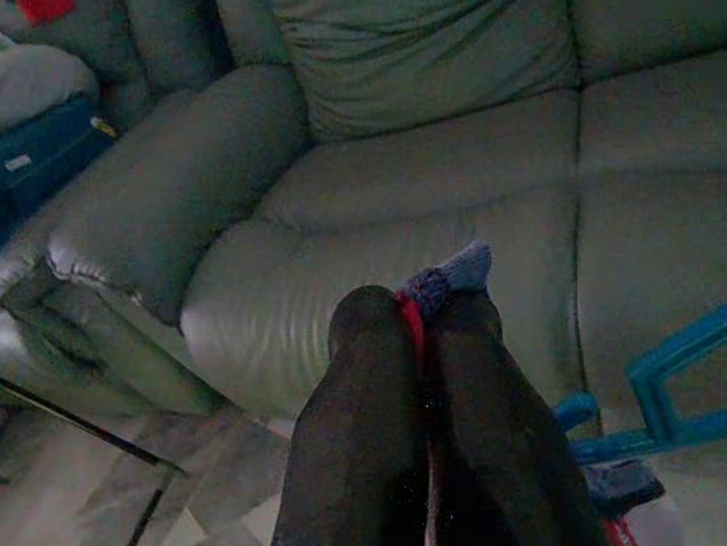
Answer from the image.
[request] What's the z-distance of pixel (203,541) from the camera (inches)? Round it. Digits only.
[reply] 35
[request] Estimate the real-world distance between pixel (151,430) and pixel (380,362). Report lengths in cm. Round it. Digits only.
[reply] 117
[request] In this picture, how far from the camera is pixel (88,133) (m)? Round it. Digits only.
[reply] 1.00
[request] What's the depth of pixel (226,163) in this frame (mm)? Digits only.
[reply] 823
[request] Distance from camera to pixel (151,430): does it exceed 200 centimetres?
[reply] no
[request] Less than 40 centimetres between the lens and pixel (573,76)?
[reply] no
